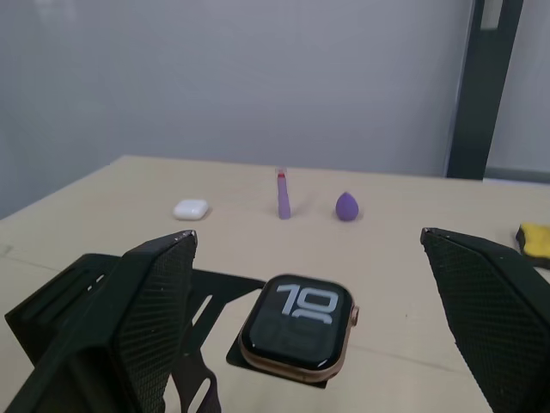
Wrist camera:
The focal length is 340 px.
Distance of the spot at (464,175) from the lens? 757 mm
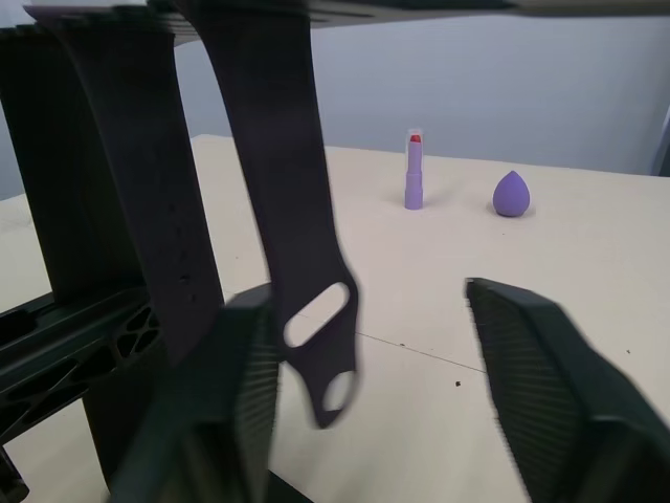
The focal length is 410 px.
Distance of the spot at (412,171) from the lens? 419 mm
